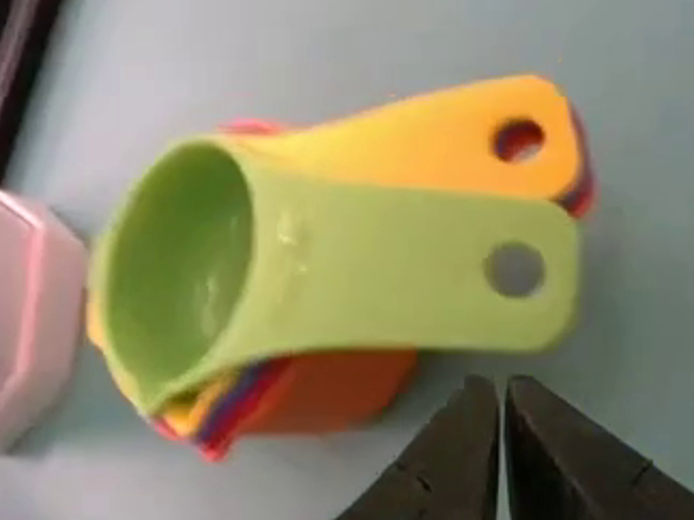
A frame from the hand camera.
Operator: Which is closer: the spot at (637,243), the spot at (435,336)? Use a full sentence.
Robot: Of the spot at (637,243) and the spot at (435,336), the lower depth value goes to the spot at (435,336).
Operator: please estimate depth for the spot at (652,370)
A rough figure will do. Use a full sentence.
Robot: The distance from the camera to the spot at (652,370) is 16 cm.
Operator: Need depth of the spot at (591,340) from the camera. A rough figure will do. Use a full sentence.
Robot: The range from the camera to the spot at (591,340) is 17 cm.
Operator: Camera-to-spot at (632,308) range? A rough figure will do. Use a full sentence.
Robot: The distance from the camera to the spot at (632,308) is 16 cm.
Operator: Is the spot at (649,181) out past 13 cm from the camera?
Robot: yep
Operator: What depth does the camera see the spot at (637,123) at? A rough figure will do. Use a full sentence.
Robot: From the viewpoint of this photo, the spot at (637,123) is 17 cm away.
